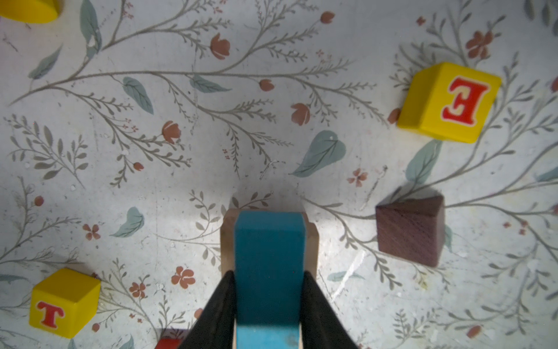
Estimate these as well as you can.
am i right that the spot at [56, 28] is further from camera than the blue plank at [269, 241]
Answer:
yes
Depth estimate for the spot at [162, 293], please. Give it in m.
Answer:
0.141 m
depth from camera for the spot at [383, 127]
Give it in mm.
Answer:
112 mm
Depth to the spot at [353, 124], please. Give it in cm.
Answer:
11.2 cm
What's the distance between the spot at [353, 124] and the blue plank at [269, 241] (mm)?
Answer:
78 mm
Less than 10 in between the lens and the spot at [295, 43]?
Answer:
yes
